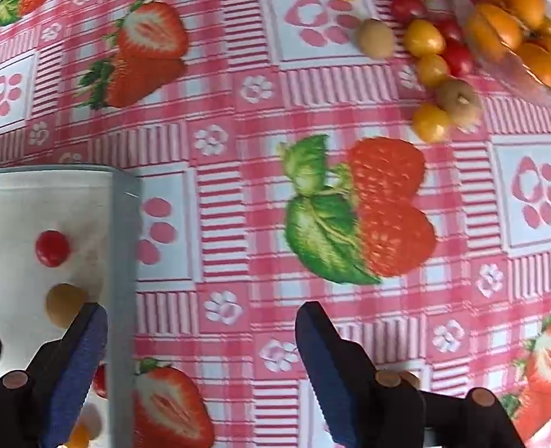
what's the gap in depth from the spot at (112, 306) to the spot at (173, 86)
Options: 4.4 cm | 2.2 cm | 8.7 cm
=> 4.4 cm
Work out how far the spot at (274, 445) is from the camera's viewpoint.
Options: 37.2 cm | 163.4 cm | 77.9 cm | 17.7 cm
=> 17.7 cm
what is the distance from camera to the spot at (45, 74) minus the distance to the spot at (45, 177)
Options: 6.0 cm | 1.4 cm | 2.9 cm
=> 2.9 cm
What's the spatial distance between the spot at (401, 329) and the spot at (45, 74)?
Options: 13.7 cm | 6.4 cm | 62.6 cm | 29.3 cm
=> 29.3 cm
